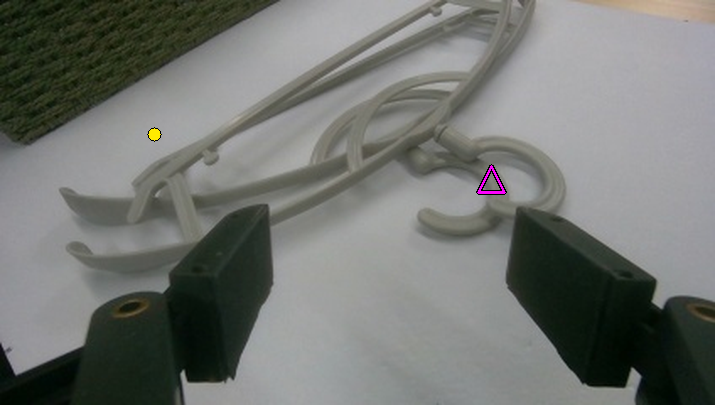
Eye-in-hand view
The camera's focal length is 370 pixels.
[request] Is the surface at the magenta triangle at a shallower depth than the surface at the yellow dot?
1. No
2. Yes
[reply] 2
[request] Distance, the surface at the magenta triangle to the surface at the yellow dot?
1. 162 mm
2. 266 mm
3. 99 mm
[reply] 2
